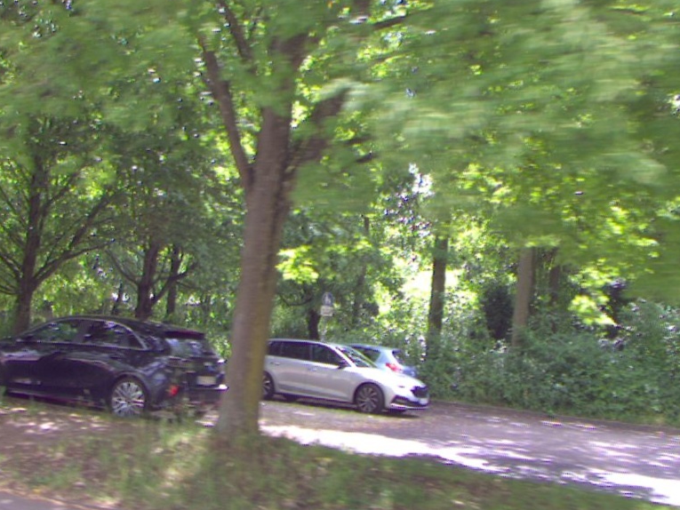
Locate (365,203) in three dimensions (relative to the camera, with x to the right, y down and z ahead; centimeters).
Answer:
(15, -29, 558)

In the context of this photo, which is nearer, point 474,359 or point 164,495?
point 164,495

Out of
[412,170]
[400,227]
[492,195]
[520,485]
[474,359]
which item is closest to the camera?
[412,170]

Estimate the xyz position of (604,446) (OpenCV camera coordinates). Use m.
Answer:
(4.89, 3.46, 16.83)

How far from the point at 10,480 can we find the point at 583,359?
2111 centimetres

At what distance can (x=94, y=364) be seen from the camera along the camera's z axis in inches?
467

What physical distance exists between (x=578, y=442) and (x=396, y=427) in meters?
3.58

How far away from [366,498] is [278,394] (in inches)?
477

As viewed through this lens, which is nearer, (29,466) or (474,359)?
(29,466)

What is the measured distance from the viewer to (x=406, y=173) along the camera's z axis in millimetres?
4324

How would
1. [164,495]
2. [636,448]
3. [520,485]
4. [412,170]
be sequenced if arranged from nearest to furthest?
1. [412,170]
2. [164,495]
3. [520,485]
4. [636,448]

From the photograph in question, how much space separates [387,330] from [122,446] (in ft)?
76.4

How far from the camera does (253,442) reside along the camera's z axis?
8515 millimetres

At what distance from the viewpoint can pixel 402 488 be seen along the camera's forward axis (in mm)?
8089

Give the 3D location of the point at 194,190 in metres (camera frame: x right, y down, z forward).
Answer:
(-2.43, -1.02, 14.64)

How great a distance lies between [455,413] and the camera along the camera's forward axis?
22.5m

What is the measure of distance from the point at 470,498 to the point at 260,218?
11.0ft

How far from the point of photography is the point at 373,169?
439 cm

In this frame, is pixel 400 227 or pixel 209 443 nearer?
pixel 209 443

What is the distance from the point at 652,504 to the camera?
342 inches

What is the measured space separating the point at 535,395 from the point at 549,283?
9060mm

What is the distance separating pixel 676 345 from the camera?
27725 millimetres

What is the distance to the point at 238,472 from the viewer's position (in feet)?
25.9
